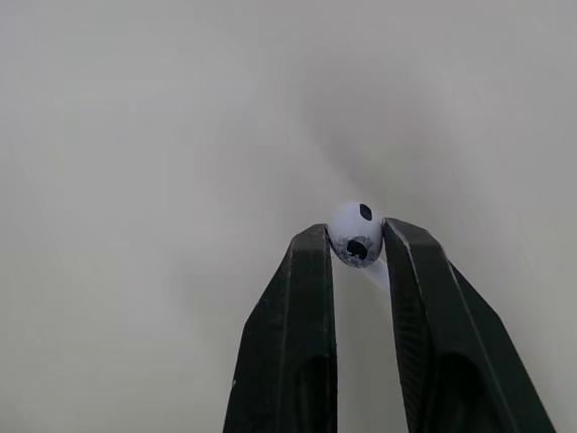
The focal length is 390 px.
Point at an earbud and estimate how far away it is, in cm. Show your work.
Position in the image: (355, 226)
Edge pixels: (354, 202), (354, 266)
Size in pixels = 266 - 202 = 64 px
True size ≈ 1.6 cm
Depth = focal length · true size / size in pixels = 390 · 1.6 / 64 = 9.8 cm
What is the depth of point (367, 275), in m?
0.107
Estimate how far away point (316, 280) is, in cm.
7.0
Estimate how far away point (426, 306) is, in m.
0.065
